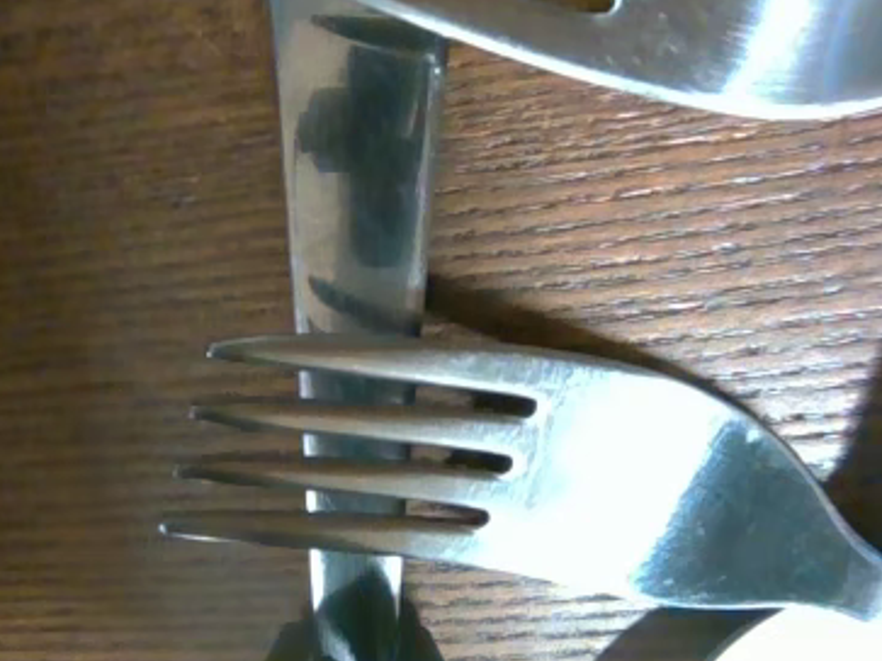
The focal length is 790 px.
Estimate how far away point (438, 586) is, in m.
0.093
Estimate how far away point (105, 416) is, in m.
0.088
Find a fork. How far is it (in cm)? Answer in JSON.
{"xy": [652, 501], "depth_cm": 8.2}
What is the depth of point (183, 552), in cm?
9.4
